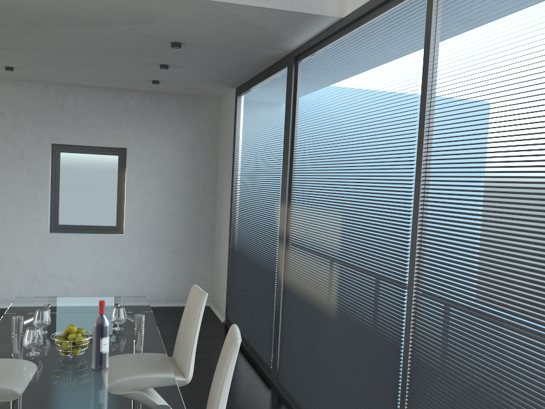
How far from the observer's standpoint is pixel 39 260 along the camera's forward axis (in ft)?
22.2

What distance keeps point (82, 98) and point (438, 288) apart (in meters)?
5.56

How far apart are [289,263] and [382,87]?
5.79 ft

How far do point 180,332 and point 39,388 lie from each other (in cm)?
131

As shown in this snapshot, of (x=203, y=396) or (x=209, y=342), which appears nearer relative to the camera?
(x=203, y=396)

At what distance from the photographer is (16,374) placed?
8.23ft

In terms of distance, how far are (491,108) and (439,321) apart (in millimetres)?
909

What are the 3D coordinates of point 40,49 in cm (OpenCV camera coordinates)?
(-200, -133, 485)

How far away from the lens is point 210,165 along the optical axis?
7.31 meters

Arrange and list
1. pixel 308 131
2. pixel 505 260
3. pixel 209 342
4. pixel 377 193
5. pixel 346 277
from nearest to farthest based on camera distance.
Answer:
1. pixel 505 260
2. pixel 377 193
3. pixel 346 277
4. pixel 308 131
5. pixel 209 342

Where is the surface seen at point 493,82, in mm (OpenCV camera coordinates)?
(833, -458, 2170)

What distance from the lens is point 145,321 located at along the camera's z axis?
11.7 ft

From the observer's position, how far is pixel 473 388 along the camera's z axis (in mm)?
2184

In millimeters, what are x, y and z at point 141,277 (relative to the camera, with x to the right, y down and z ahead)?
(-1663, 925, 7125)

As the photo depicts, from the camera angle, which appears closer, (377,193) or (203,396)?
(377,193)

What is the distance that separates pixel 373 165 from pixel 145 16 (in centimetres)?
183

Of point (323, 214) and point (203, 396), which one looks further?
point (203, 396)

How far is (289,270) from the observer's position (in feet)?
14.3

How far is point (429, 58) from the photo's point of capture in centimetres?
260

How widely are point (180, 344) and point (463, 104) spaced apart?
7.35 ft

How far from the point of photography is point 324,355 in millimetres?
3612

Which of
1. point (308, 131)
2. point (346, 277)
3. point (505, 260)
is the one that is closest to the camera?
point (505, 260)

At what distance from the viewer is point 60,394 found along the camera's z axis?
231cm
